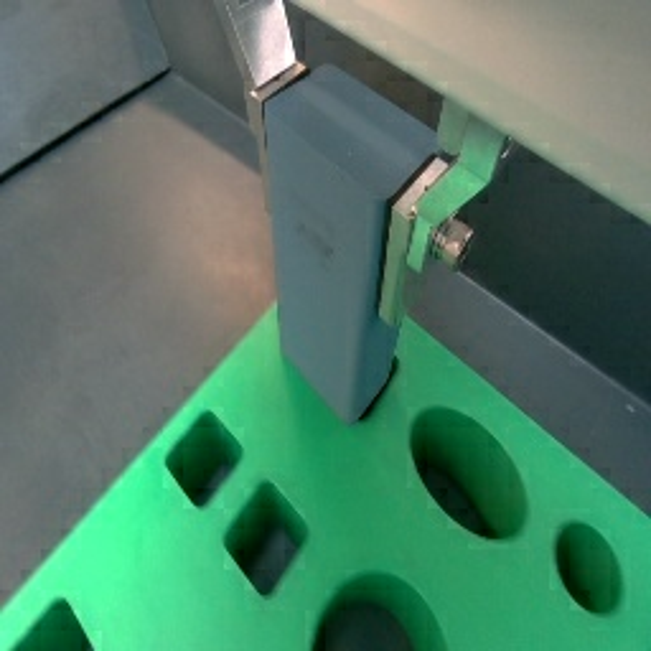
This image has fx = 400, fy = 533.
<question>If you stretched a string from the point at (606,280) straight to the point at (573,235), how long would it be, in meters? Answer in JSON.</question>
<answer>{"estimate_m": 0.03}</answer>
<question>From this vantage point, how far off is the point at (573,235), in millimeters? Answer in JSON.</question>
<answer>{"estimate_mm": 236}</answer>
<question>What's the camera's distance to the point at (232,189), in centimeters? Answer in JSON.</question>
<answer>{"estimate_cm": 33}</answer>
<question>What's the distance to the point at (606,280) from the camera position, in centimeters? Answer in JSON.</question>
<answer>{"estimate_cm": 23}</answer>
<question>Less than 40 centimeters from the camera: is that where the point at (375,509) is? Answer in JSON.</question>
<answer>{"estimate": true}</answer>
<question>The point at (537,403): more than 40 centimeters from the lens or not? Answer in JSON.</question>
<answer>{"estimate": false}</answer>
